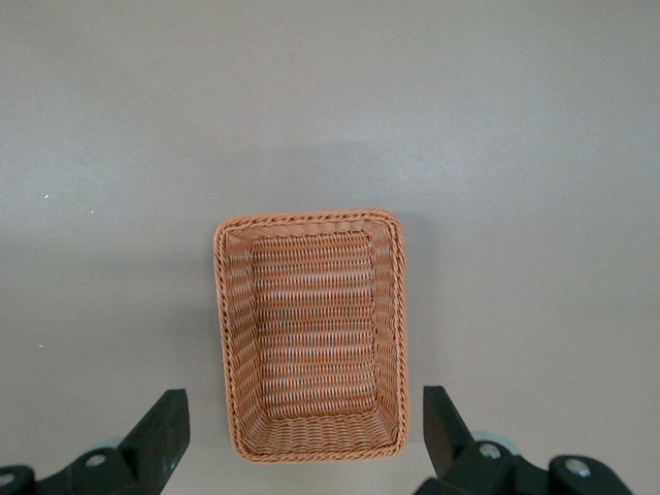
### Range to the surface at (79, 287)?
58.7 centimetres.

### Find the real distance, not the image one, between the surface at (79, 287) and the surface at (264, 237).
28.9 centimetres.

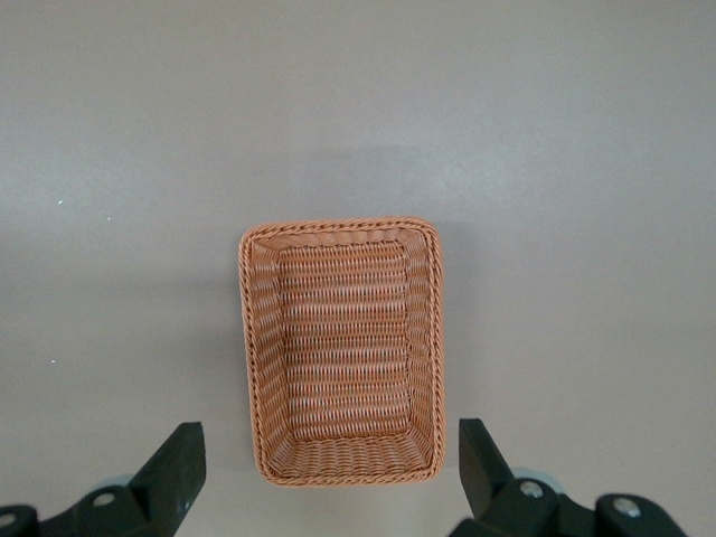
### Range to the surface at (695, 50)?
53.1 centimetres.

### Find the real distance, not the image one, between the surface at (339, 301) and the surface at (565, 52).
42.7 centimetres.

